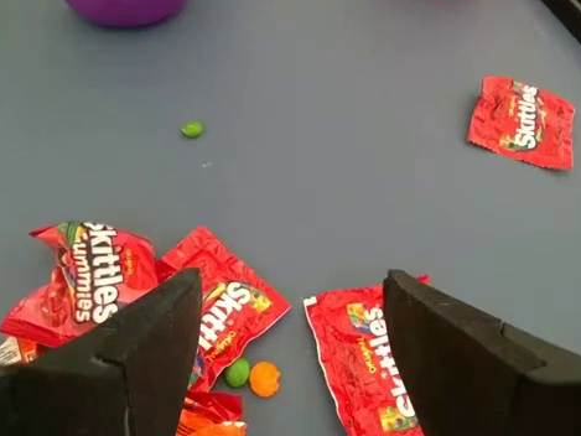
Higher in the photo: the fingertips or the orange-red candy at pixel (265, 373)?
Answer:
the fingertips
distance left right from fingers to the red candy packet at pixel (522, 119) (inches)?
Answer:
7.5 inches right
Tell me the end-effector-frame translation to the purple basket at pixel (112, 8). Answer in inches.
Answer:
5.2 inches left, then 4.0 inches up, then 10.7 inches forward
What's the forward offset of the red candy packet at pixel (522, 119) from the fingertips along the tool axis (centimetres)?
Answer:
21.6 centimetres
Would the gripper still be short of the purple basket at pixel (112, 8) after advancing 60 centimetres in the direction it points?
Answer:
no
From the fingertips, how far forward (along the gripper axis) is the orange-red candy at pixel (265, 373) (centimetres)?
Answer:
6.6 centimetres
